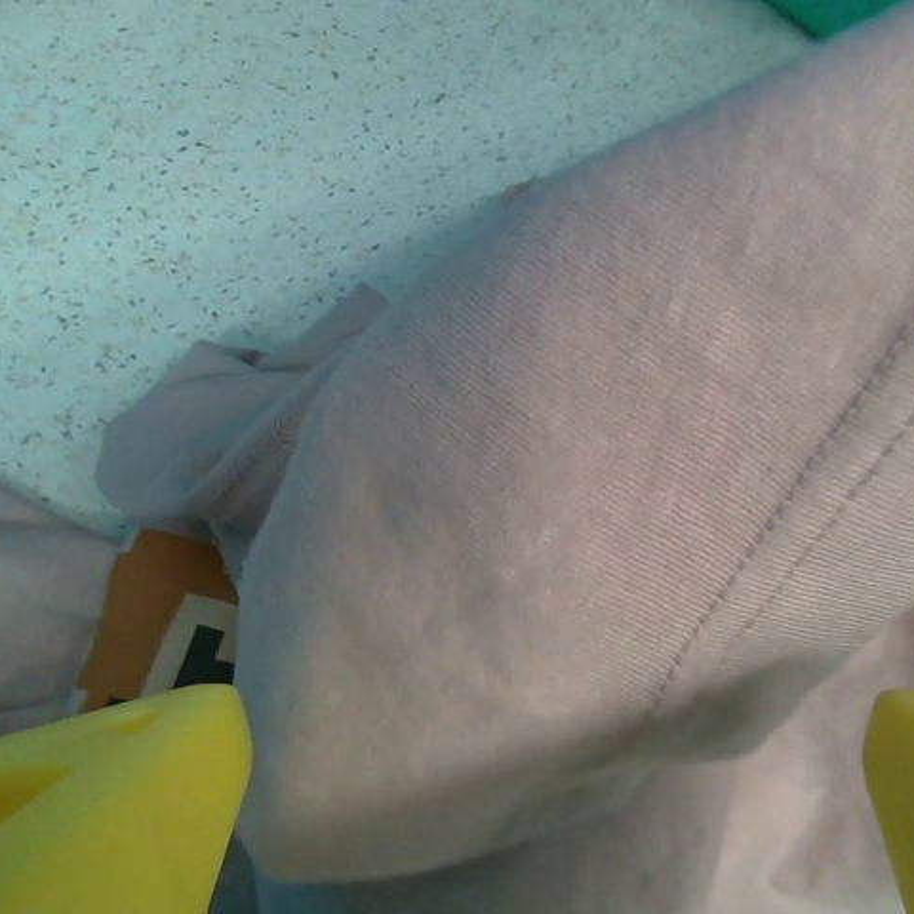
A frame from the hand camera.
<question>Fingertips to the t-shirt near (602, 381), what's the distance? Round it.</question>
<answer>approx. 4 cm</answer>
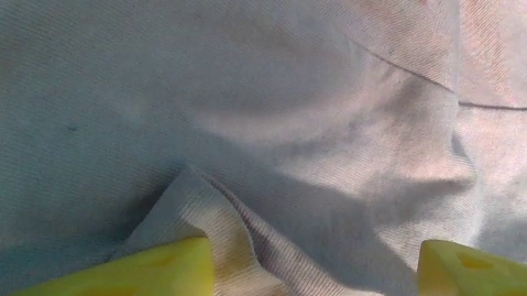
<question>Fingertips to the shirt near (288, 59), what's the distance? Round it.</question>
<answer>approx. 5 cm</answer>
